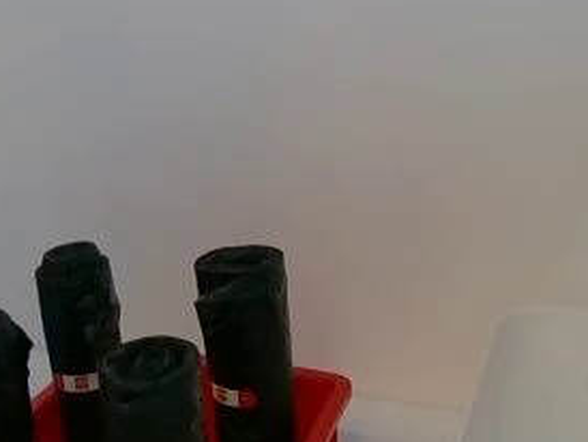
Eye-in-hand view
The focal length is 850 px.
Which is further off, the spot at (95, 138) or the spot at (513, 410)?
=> the spot at (95, 138)
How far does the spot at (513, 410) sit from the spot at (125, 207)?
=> roughly 316 millimetres
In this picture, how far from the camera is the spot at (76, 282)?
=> roughly 454 millimetres
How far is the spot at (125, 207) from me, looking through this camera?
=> roughly 633 millimetres
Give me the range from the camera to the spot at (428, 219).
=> roughly 564 millimetres
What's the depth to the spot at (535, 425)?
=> roughly 503 millimetres
